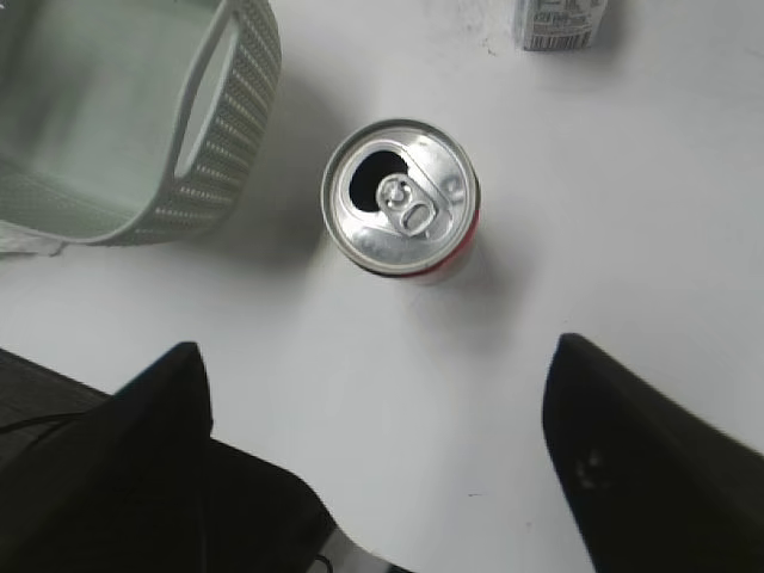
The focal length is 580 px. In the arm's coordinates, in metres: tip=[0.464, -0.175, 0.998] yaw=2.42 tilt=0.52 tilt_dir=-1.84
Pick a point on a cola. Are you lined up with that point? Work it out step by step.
Cola: at (400, 202)
Going straight down, the gripper lands at: (460, 323)
Gap right in the picture ≈ -0.007 m
Gap up in the picture ≈ 0.047 m
Picture right, in the arm's axes = (cos(yaw), sin(yaw)) = (cos(2.42), sin(2.42)) = (-0.751, 0.661)
Picture up, in the arm's axes = (-sin(yaw), cos(yaw)) = (-0.661, -0.751)
Move = gap right * picture right + gap up * picture up = -0.007 * (-0.751, 0.661) + 0.047 * (-0.661, -0.751) = (-0.026, -0.040) m
Goal = tip + move = (0.464, -0.175) + (-0.026, -0.040) = (0.438, -0.215) m
Length of the move = sqrt((-0.026)^2 + (-0.040)^2) = 0.048 m
Lined up (within 0.02 m)? 0.048 >= 0.02, so no
